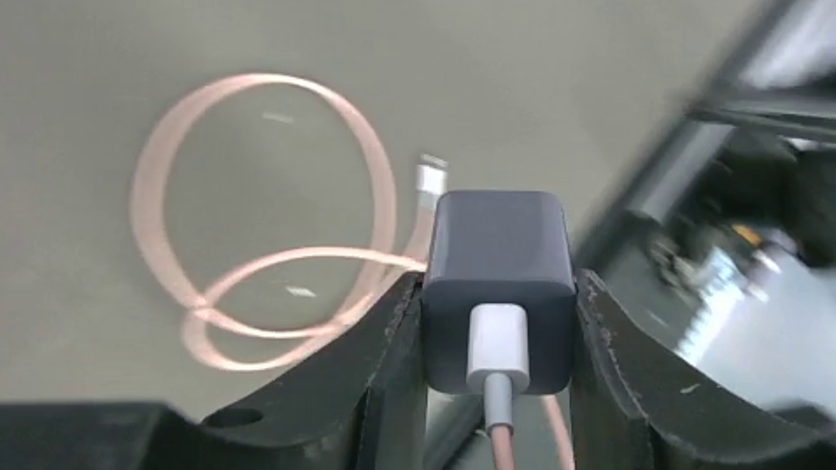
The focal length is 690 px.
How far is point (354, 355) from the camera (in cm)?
9.6
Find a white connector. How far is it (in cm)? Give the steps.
Position in the image: (498, 325)
Edge pixels: (497, 304), (497, 423)
Span in the image = 423 - 304 = 119 px
Physical span: about 2.2 cm
Distance = focal length * physical span / span in the image = 690 * 2.2 / 119 = 12.8 cm
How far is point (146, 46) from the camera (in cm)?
30.2
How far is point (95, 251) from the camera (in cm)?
29.6
